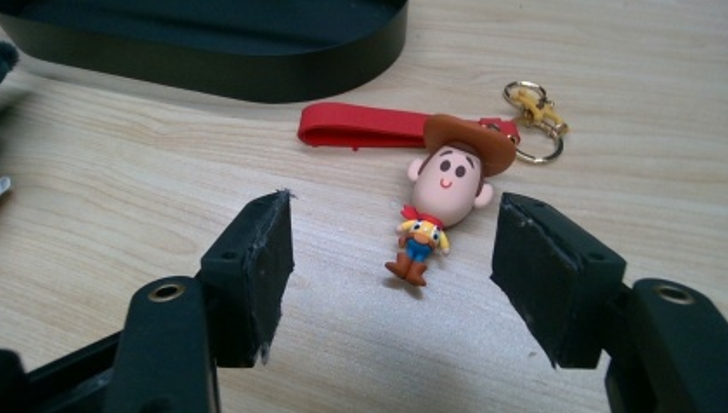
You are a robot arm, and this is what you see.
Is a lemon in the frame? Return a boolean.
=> False
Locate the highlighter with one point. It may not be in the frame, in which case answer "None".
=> None
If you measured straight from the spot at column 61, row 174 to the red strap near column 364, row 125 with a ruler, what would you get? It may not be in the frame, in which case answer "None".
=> About 0.150 meters
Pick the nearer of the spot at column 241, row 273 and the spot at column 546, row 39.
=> The spot at column 241, row 273
